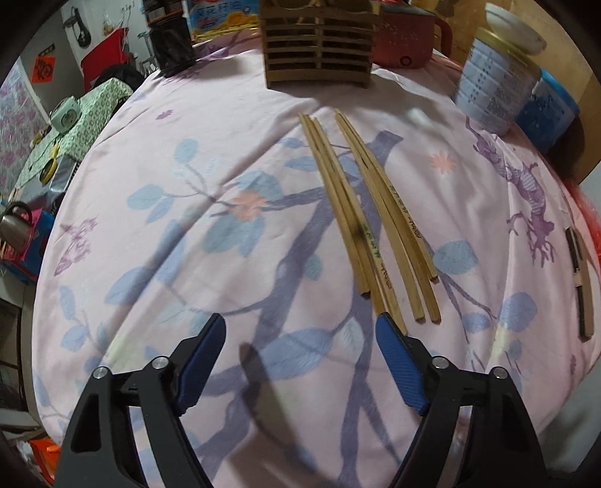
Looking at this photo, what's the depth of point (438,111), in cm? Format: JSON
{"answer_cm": 24.5}
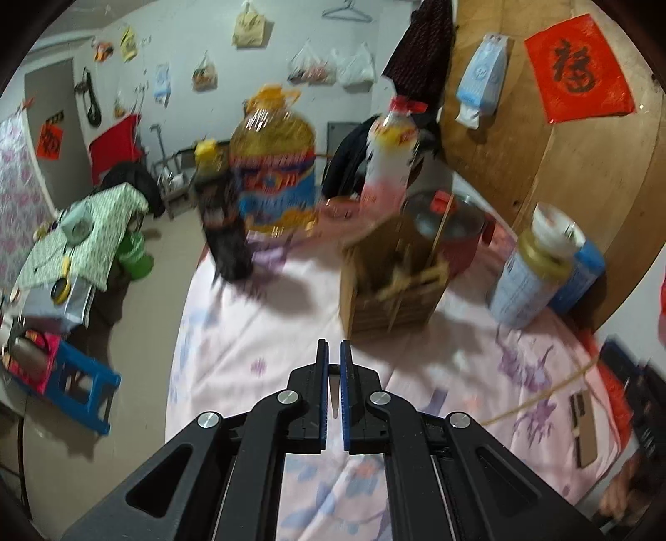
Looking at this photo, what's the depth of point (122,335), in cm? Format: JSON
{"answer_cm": 113.1}
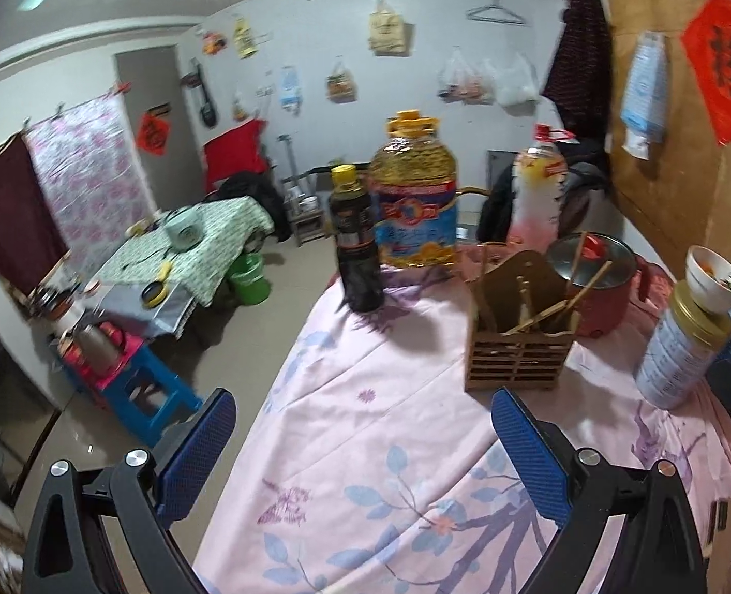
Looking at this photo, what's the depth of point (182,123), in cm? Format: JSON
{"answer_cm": 229.7}
